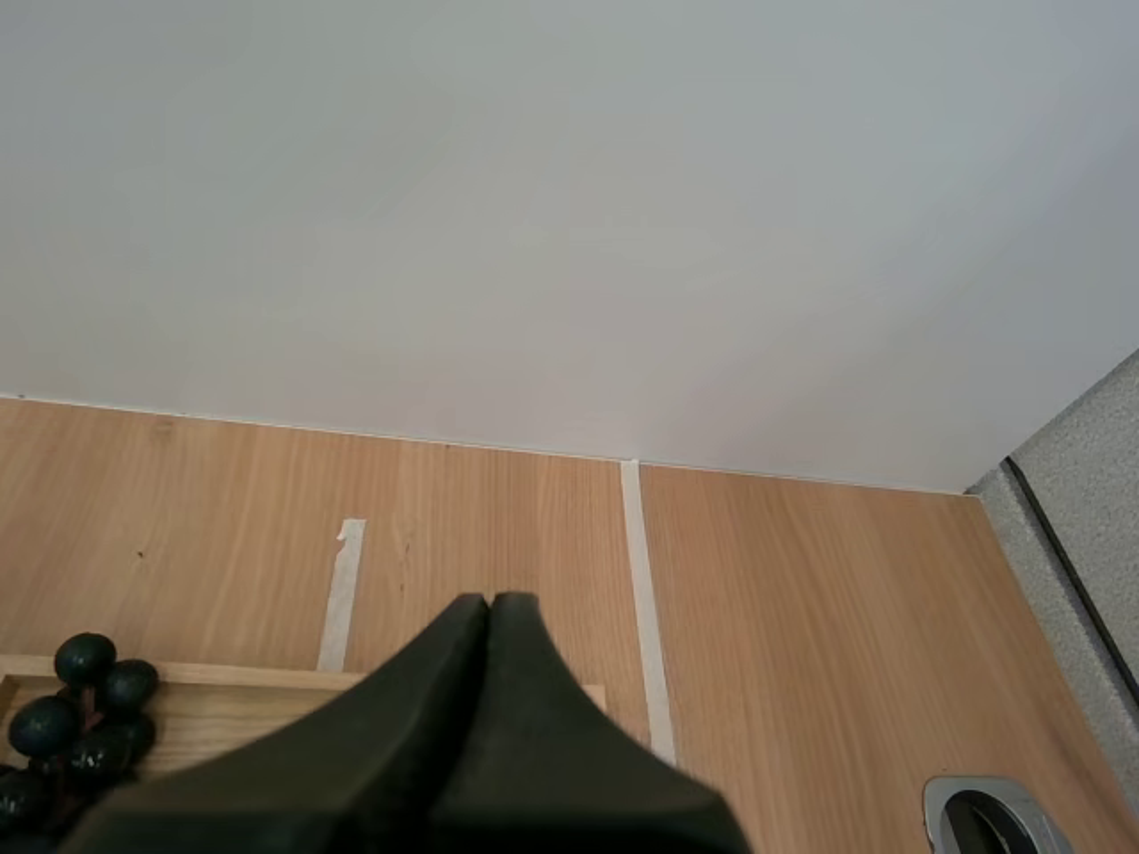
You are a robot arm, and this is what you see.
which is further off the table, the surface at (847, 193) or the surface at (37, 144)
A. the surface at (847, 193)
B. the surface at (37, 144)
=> A
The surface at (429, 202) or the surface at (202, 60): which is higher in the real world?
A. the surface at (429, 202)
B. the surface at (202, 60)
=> B
